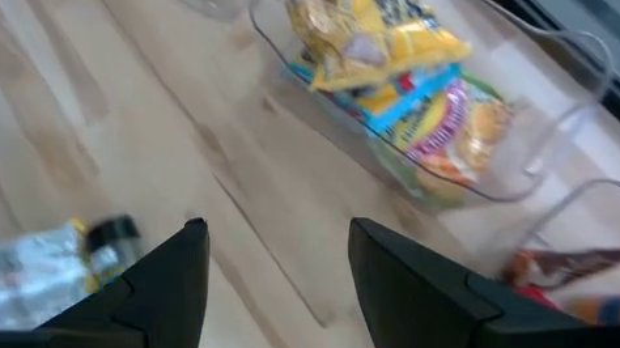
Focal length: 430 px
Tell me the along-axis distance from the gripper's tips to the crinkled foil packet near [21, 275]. about 19.0 cm
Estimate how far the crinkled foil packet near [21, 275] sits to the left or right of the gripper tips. 19.1 cm left
